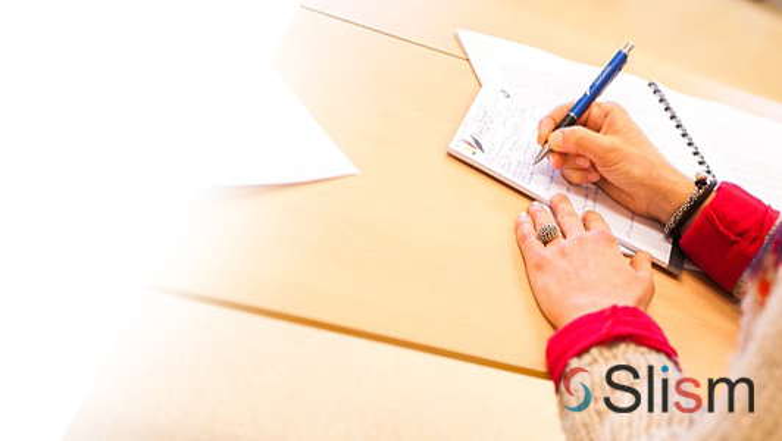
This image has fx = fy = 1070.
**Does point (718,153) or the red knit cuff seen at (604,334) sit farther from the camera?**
point (718,153)

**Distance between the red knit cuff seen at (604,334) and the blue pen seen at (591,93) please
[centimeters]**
24.5

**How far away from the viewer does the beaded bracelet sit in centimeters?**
88.5

